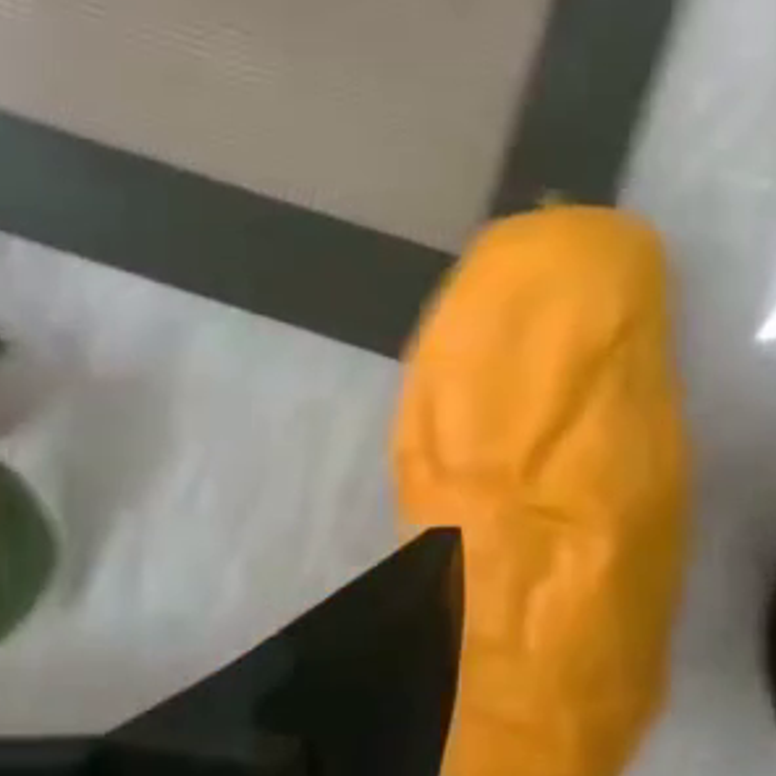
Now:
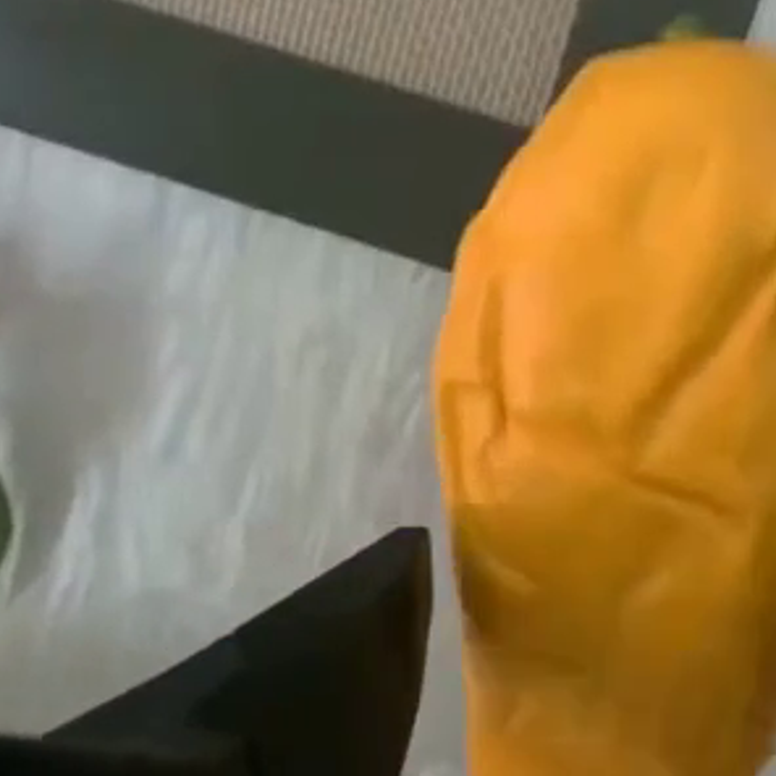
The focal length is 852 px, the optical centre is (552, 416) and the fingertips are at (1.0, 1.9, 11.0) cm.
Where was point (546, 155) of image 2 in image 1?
[463, 295]
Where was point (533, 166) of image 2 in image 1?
[455, 303]
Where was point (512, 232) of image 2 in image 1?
[442, 347]
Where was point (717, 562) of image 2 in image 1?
[589, 567]
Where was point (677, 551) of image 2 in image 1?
[563, 560]
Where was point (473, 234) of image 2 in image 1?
[417, 348]
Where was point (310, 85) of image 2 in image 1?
[295, 224]
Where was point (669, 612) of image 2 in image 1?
[559, 603]
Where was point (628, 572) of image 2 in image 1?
[530, 576]
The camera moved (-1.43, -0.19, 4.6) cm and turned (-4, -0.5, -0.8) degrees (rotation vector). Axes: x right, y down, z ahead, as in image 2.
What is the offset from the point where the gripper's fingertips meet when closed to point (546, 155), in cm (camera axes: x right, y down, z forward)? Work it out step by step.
Same point in image 1: (463, 295)
Lens distortion: small
Corrected for the turn = (463, 295) rotated by (4, 0.5, 0.8) degrees = (472, 233)
Shift in y = 233 − 155 = 78 px
Pixels from centre = 233 − 416 = -183 px
Depth = (focal length × move down − pixels from centre × move ahead) / shift = (852 × (-0.19) − (-183) × 4.6) / 78 = (-161.88 − (-841.8)) / 78 = 679.92 / 78 = 8.7 cm
Right of the camera = (x − centre x) × depth / focal length = (546 − 552) × 8.7 / 852 = -0.1 cm
Down from the camera = (y − centre y) × depth / focal length = (155 − 416) × 8.7 / 852 = -2.7 cm
Offset = (right, down, depth) − fingertips = (-0.1, -2.7, 8.7) − (1.0, 1.9, 11.0) = (-1.1, -4.6, -2.3) cm
Between the fingers? no
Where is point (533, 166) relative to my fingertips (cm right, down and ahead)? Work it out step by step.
Same point in image 1: (455, 303)
Lens distortion: small
Corrected for the turn = (455, 303) rotated by (4, 0.5, 0.8) degrees = (463, 241)
Shift in y = 241 − 166 = 75 px
Pixels from centre = 241 − 416 = -175 px
Depth = (focal length × move down − pixels from centre × move ahead) / shift = (852 × (-0.19) − (-175) × 4.6) / 75 = (-161.88 − (-805)) / 75 = 643.12 / 75 = 8.6 cm
Right of the camera = (x − centre x) × depth / focal length = (533 − 552) × 8.6 / 852 = -0.2 cm
Down from the camera = (y − centre y) × depth / focal length = (166 − 416) × 8.6 / 852 = -2.5 cm
Offset = (right, down, depth) − fingertips = (-0.2, -2.5, 8.6) − (1.0, 1.9, 11.0) = (-1.2, -4.4, -2.4) cm
Between the fingers? no
